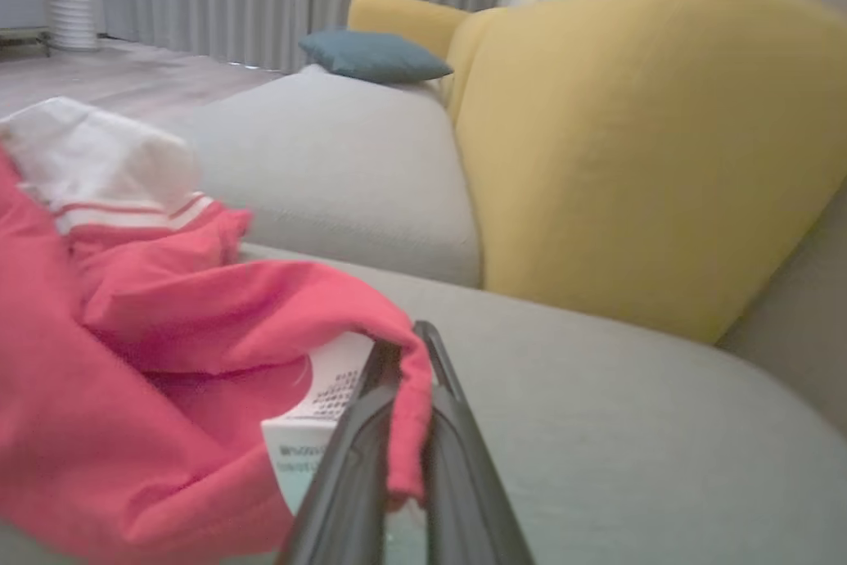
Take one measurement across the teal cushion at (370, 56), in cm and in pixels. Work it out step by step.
Physical size: about 54.0 cm
Endpoints: (305, 51), (446, 63)
Size in pixels = sqrt((446 - 305)^2 + (63 - 51)^2) = 142 px
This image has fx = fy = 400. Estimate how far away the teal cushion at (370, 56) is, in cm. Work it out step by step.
Distance = focal length * physical size / size in pixels = 400 * 54.0 / 142 = 152.1 cm
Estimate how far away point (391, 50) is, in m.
1.482
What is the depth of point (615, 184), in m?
0.413
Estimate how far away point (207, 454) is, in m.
0.125
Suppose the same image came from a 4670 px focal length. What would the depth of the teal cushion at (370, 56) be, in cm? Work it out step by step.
Distance = focal length * physical size / size in pixels = 4670 * 54.0 / 142 = 1775.9 cm
